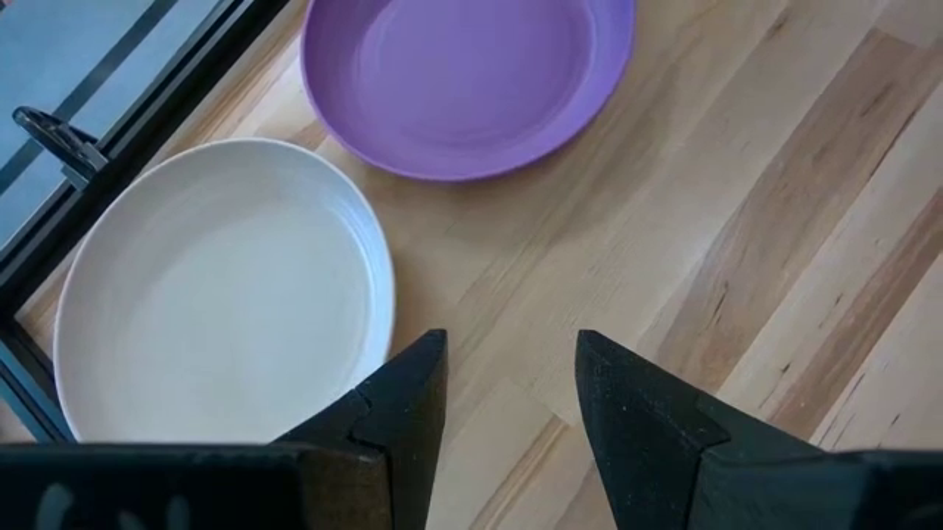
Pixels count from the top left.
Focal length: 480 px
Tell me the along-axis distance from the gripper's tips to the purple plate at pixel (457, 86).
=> 21.5 centimetres
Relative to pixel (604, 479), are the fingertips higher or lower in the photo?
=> higher
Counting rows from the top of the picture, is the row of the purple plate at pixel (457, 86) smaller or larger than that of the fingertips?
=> smaller
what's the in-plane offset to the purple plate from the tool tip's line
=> left: 2.1 centimetres, up: 6.1 centimetres
